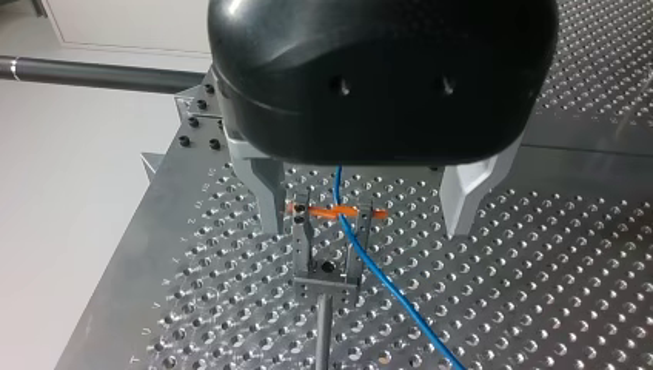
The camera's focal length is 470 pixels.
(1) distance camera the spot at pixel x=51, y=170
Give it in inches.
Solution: Around 56.3 in.
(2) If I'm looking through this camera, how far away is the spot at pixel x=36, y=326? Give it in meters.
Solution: Its depth is about 1.100 m.
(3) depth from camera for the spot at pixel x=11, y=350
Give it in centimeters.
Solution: Somewhere near 105.7 cm.
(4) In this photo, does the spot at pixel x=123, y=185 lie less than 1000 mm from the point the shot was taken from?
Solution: no
